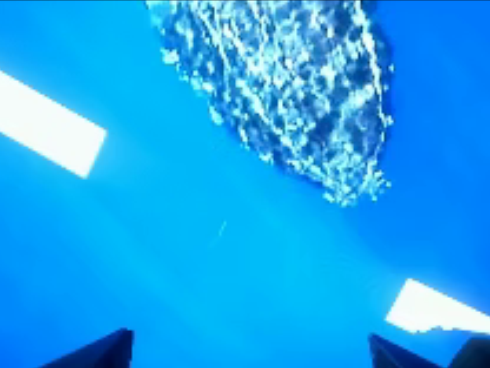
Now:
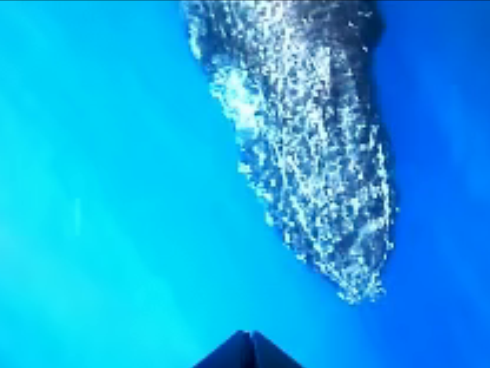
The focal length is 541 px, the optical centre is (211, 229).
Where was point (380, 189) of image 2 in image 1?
[363, 49]
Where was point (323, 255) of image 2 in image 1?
[296, 150]
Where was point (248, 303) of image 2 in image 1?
[210, 220]
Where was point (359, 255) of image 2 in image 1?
[345, 142]
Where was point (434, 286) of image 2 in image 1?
[465, 165]
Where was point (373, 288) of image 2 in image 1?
[371, 182]
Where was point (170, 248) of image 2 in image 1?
[105, 171]
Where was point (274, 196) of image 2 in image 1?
[217, 87]
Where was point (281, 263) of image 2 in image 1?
[242, 167]
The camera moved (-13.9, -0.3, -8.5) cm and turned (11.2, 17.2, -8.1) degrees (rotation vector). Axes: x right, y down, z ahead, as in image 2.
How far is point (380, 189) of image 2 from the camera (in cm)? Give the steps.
Same point in image 1: (363, 49)
Lens distortion: small
Corrected for the turn = (363, 49) rotated by (-11.2, -17.2, 8.1) degrees = (209, 176)
Disparity in x = 209 − 380 = -171 px
Pixels from centre = 209 − 211 = -2 px
Depth = (focal length × move right − pixels from centre × move ahead) ÷ disparity = (541 × (-13.9) − (-2) × (-8.5)) ÷ (-171) = (-7519.9 − 17) ÷ (-171) = -7536.9 ÷ (-171) = 44.1 cm
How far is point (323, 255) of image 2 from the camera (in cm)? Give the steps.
Same point in image 1: (296, 150)
Lens distortion: small
Corrected for the turn = (296, 150) rotated by (-11.2, -17.2, 8.1) degrees = (135, 258)
Disparity in x = 135 − 323 = -188 px
Pixels from centre = 135 − 211 = -76 px
Depth = (focal length × move right − pixels from centre × move ahead) ÷ disparity = (541 × (-13.9) − (-76) × (-8.5)) ÷ (-188) = (-7519.9 − 646) ÷ (-188) = -8165.9 ÷ (-188) = 43.4 cm
